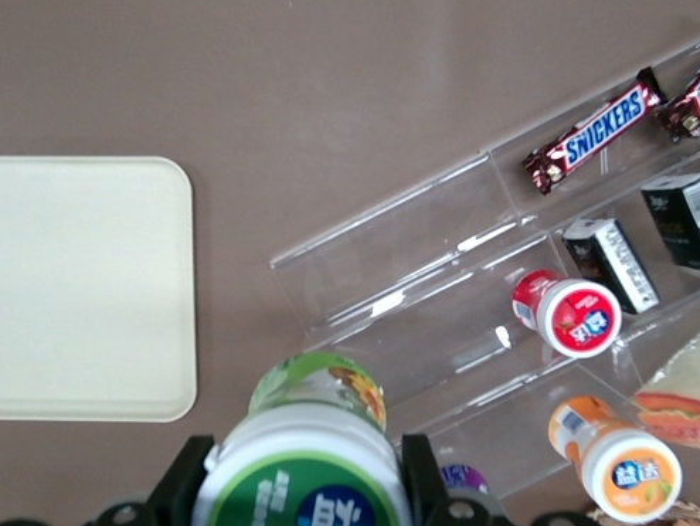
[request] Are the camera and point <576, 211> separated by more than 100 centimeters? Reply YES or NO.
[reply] NO
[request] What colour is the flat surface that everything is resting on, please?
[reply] Greyish brown
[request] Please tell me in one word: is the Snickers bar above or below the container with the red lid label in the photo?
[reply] Above
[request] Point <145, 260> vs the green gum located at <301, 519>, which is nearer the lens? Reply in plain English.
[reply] Between point <145, 260> and the green gum located at <301, 519>, the one closer to the camera is the green gum located at <301, 519>.
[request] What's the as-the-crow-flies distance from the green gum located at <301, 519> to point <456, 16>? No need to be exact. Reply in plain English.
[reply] distance from the green gum located at <301, 519> to point <456, 16> is roughly 51 centimeters
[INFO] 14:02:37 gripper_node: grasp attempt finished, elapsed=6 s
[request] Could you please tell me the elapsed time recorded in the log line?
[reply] The elapsed time recorded is 6 s.
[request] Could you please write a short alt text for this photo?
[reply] A gripper holds a white-capped container near a clear divided rack of snacks and small packages.
